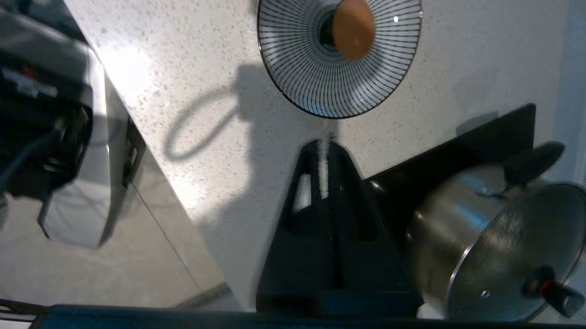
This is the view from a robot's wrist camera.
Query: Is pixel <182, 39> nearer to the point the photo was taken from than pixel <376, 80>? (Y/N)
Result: Y
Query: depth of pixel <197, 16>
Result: 0.277 m
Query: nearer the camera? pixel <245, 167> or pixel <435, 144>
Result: Pixel <245, 167>
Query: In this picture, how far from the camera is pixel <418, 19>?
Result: 0.323 m
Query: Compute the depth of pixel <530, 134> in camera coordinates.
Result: 0.476 m
